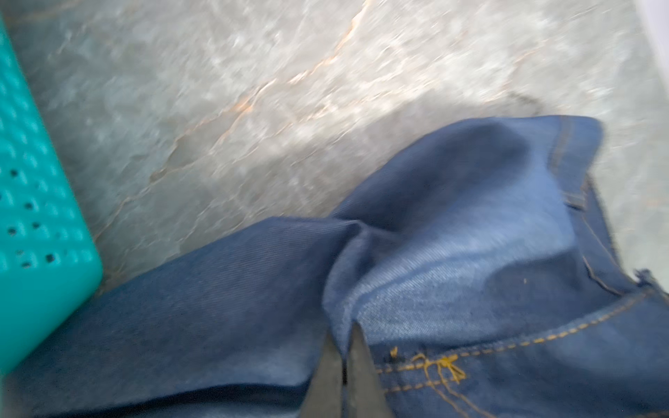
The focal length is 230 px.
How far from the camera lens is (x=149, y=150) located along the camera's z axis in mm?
146

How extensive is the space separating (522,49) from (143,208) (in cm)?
34.4

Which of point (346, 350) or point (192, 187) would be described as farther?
point (192, 187)

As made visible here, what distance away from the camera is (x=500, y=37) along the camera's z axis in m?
0.22

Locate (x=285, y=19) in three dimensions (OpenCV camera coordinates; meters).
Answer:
(-0.038, -0.128, 0.172)

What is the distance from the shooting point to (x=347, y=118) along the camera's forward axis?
179mm

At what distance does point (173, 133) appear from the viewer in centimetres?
15.0

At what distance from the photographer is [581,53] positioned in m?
0.25

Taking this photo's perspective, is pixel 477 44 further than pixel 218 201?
Yes

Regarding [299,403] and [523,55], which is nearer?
[299,403]

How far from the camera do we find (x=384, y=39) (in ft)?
0.63

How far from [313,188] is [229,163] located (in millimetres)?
58

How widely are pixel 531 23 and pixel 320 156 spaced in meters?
0.26

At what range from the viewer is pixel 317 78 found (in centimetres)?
17.5

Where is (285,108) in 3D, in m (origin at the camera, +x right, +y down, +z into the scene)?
(-0.037, -0.065, 0.168)

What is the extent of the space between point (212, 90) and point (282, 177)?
0.07 meters

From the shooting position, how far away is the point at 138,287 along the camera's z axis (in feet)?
0.45

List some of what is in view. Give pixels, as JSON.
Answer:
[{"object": "teal basket", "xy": [40, 217]}]
